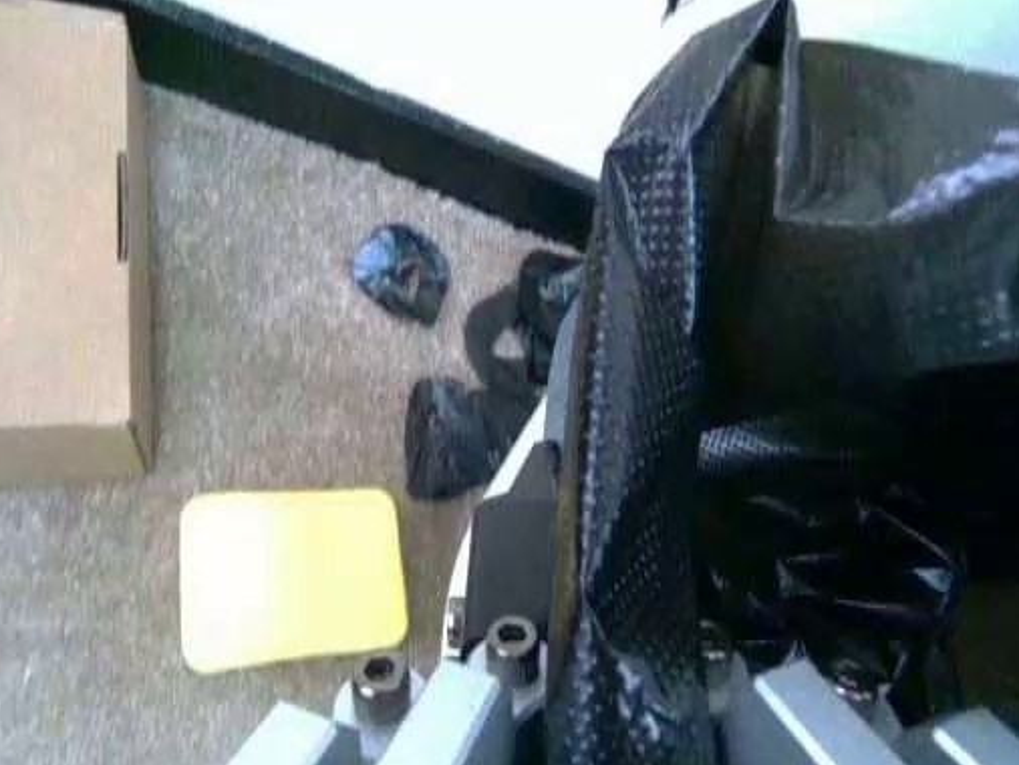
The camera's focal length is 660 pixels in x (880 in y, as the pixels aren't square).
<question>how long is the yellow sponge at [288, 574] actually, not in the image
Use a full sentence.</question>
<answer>The overall length of the yellow sponge at [288, 574] works out to 11.1 centimetres.</answer>
